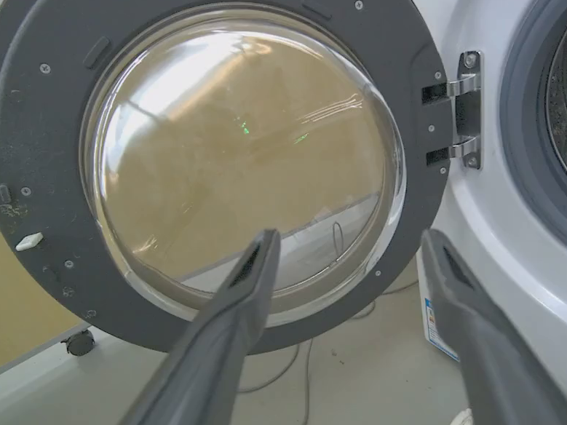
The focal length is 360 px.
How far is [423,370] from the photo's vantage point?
2.143 ft

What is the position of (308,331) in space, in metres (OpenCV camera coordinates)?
(0.031, 0.150, 0.448)

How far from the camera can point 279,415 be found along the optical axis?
0.665 m

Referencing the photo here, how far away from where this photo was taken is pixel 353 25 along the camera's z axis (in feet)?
1.098

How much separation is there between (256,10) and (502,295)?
454 mm

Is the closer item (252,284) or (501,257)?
(252,284)

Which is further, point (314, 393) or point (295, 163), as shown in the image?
point (314, 393)

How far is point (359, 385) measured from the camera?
2.188 feet

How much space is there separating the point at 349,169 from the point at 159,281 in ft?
0.703

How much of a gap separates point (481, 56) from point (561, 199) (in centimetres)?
18.9

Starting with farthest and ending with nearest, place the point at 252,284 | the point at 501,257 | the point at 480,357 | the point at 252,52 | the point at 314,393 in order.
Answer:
the point at 314,393 > the point at 501,257 > the point at 252,52 > the point at 252,284 > the point at 480,357

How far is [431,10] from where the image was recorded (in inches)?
15.27

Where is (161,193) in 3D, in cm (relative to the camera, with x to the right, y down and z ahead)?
(-10.8, -1.7, 34.6)

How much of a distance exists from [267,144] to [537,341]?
0.429 metres

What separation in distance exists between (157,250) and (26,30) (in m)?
0.202

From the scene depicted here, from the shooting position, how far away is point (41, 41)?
30.7cm

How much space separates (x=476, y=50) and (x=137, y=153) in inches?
14.41

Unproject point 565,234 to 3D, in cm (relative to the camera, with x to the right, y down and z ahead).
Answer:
(31.9, 2.5, 35.5)

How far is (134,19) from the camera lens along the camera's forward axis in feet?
1.020

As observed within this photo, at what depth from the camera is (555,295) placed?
39.0 cm

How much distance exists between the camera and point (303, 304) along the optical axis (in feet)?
1.225

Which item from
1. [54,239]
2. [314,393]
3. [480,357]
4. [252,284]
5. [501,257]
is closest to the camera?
[480,357]
